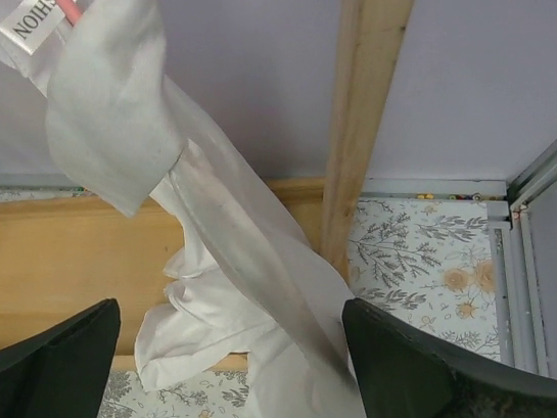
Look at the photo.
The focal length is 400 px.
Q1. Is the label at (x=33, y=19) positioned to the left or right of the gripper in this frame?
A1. left

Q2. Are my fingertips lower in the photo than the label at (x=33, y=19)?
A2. yes

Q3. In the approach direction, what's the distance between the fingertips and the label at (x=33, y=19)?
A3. approx. 0.082 metres

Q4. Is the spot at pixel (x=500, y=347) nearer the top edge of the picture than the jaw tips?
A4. no

